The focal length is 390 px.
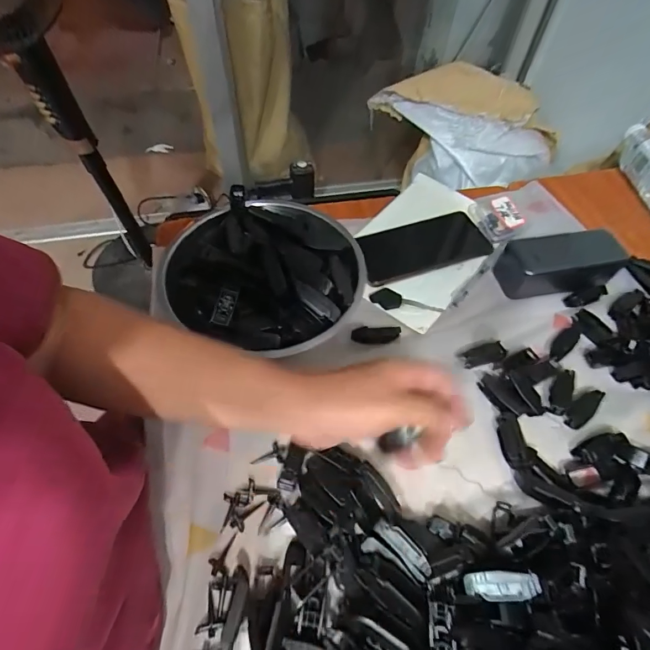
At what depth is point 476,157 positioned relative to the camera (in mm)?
982

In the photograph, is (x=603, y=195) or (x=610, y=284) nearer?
(x=610, y=284)

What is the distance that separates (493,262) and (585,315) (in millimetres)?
114

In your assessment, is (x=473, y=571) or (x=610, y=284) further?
(x=610, y=284)

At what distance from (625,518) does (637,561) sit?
32 mm

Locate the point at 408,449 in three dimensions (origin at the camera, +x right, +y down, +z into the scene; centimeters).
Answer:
(6.0, 8.9, 27.7)

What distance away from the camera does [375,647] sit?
10.13 inches

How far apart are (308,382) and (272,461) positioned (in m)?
0.126

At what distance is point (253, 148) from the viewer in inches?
47.98

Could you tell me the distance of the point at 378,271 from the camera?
49.2cm

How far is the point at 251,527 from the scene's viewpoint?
31.8 centimetres

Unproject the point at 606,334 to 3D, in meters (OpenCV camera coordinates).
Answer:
(0.304, 0.010, 0.418)

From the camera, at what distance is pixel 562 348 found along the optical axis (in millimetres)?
411

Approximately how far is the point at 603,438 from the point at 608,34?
1.094 metres

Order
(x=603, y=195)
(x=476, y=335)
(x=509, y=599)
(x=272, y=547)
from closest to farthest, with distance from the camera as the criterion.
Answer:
(x=509, y=599) < (x=272, y=547) < (x=476, y=335) < (x=603, y=195)

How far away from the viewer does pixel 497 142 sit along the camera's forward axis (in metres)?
0.940

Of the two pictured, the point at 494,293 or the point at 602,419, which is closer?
the point at 602,419

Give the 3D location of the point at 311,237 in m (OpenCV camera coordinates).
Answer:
(-0.014, -0.091, 0.404)

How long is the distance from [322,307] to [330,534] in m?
0.189

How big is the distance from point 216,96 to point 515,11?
33.42 inches

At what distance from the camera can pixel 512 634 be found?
0.866ft

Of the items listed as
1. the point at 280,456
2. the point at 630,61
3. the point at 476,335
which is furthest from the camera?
the point at 630,61

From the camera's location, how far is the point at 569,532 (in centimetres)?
29.6
